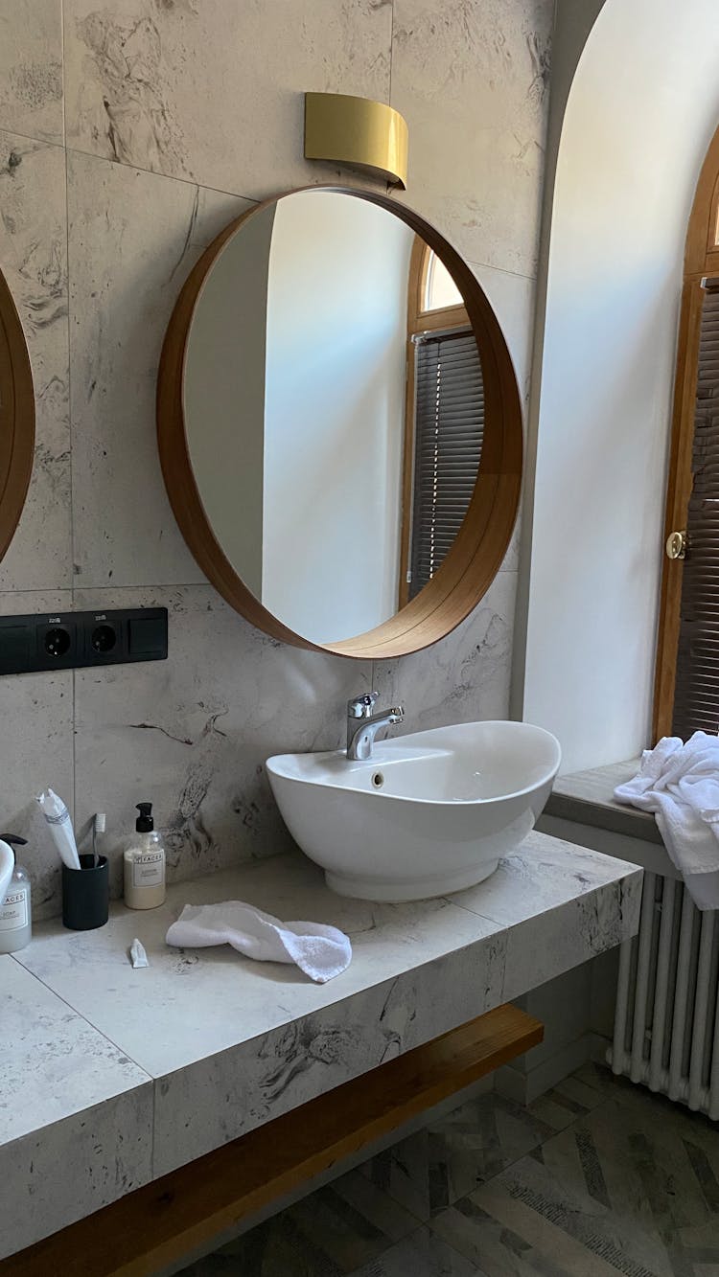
need width of the soap dispenser bottle at 145,863
=> 0.05 m
need width of the round wooden-framed mirror at 341,424
=> 0.73 m
need width of the mirror wooden frame at 483,505
=> 0.72 m
Guess the length of the soap dispenser bottle at 145,863.
=> 0.15 m
For this image, determine the depth of the soap dispenser bottle at 145,863.
=> 1.86 m
From the round wooden-framed mirror at 341,424, how far is the soap dispenser bottle at 145,863?
=> 0.73 m
